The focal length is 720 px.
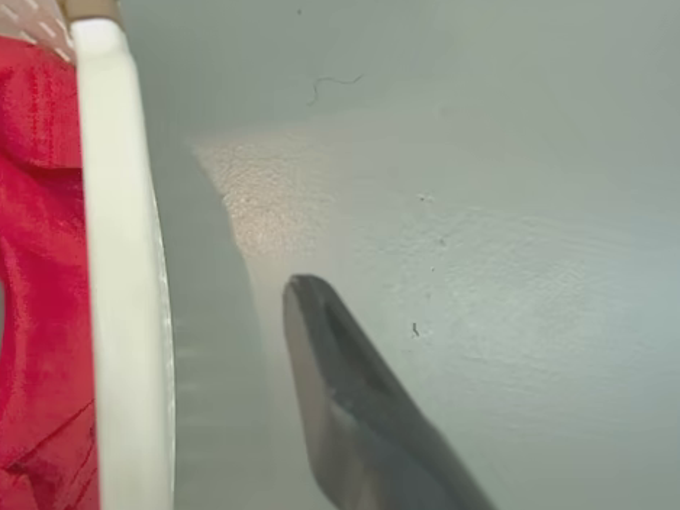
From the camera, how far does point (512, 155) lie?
261 mm

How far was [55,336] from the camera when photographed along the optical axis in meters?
0.189

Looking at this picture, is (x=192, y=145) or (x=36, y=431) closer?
(x=36, y=431)

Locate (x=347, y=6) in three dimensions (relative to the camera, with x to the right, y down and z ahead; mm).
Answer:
(2, -89, 266)

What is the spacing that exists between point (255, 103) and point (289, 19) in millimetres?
33

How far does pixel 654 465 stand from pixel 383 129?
13.8 centimetres

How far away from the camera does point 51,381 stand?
0.188 meters

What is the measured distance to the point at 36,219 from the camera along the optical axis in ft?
0.596

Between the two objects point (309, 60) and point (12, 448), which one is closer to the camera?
point (12, 448)

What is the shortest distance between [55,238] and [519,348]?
153mm

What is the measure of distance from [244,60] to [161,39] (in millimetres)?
32

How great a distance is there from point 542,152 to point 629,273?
4.8 centimetres

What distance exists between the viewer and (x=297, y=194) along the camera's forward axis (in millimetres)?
256

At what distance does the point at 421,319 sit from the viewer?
0.252m

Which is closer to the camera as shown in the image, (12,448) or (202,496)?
(12,448)

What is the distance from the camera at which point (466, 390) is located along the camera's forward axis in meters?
0.249

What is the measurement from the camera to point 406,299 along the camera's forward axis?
0.831ft

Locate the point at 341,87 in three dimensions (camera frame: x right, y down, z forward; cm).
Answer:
(0.0, -5.9, 26.2)

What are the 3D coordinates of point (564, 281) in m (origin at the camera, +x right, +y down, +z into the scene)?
(0.071, 0.009, 0.256)

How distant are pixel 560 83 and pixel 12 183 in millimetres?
184

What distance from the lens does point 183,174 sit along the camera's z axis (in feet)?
0.835
